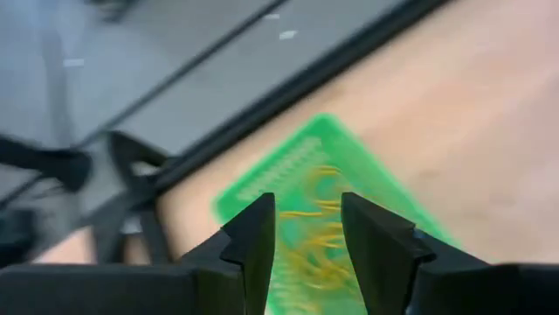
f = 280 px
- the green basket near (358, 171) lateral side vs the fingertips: Right
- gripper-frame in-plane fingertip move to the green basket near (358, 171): 4.9 cm right, then 2.7 cm down
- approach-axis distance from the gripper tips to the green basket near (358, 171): 10.6 cm
